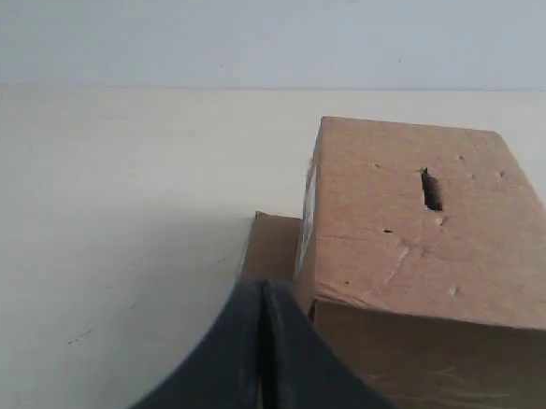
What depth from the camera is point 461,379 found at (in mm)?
224

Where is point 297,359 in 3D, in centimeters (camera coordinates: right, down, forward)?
(0.4, 2.7, 8.0)

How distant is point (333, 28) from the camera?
24.53 inches

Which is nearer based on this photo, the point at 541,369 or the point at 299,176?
the point at 541,369

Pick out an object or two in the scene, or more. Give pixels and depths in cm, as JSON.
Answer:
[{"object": "box", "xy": [412, 259], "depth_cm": 23.4}]

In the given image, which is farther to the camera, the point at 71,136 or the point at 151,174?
the point at 71,136

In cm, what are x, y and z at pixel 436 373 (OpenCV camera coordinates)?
(7.6, 7.9, 22.3)

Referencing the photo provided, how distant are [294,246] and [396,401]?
0.17 m

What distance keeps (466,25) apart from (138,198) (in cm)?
49.3

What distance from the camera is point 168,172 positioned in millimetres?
487

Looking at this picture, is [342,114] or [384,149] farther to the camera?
[342,114]

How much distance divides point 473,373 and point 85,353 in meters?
0.23

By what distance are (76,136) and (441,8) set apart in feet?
1.63

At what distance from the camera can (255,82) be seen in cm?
66.5

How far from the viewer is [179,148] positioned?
20.83 inches

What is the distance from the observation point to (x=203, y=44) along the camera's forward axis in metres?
0.63

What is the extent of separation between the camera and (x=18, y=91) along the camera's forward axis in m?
0.64

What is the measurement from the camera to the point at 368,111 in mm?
620
